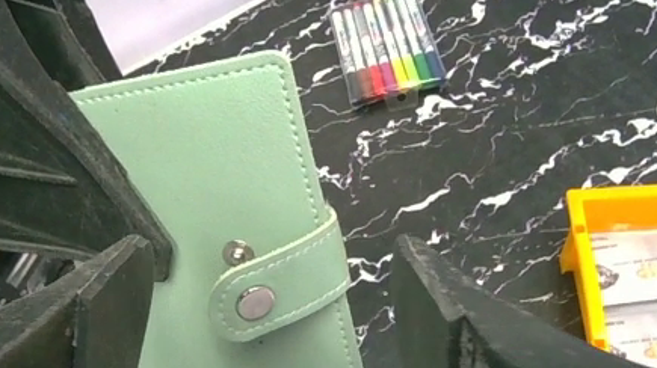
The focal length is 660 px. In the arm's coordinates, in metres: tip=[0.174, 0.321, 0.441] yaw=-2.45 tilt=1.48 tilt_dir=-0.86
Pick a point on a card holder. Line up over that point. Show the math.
Card holder: pixel (251, 347)
Where the gripper would land: (301, 306)
Error right in the picture ~ -0.018 m
Error up in the picture ~ -0.005 m
Picture right, in the arm's axes = (cos(yaw), sin(yaw)) = (cos(-2.45), sin(-2.45)) = (-0.770, -0.638)
Picture up, in the arm's axes = (-sin(yaw), cos(yaw)) = (0.638, -0.770)
Move = error right * picture right + error up * picture up = -0.018 * (-0.770, -0.638) + (-0.005) * (0.638, -0.770) = (0.011, 0.015) m
Goal = tip + move = (0.174, 0.321) + (0.011, 0.015) = (0.185, 0.336) m
Length of the move = sqrt(0.011**2 + 0.015**2) = 0.019 m
Lined up before moving (within 0.02 m)? 0.019 < 0.02, so yes
